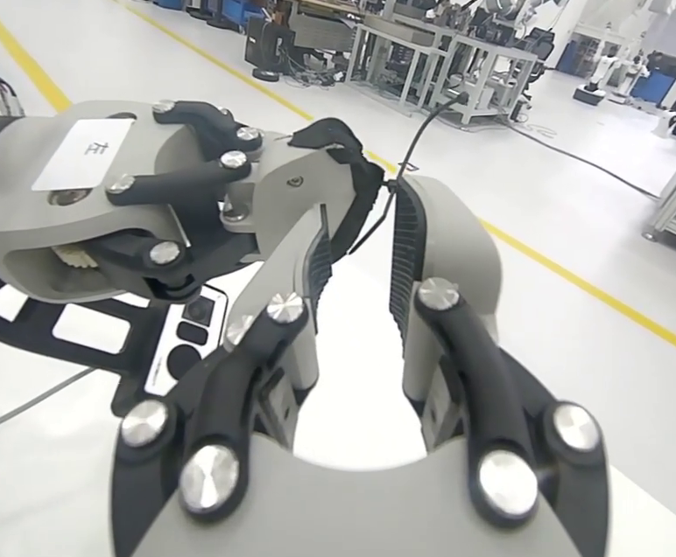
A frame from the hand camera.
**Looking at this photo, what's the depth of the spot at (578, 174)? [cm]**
326.1cm

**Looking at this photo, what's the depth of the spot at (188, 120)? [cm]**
13.5cm

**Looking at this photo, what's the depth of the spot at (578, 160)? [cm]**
355.5cm

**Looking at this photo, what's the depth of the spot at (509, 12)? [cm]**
308.8cm

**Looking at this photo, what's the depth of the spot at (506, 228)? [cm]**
220.1cm

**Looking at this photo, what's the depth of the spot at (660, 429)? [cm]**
134.9cm

